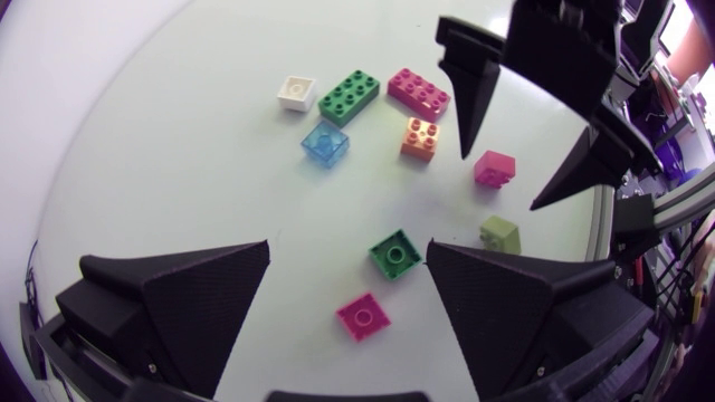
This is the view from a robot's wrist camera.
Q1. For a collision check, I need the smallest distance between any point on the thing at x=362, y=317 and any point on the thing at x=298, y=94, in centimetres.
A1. 18.2cm.

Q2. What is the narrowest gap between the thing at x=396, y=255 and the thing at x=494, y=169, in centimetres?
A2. 9.1cm.

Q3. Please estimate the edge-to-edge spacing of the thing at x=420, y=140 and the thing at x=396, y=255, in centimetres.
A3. 7.3cm.

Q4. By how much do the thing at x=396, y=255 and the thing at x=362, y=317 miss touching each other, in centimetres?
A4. 1.9cm.

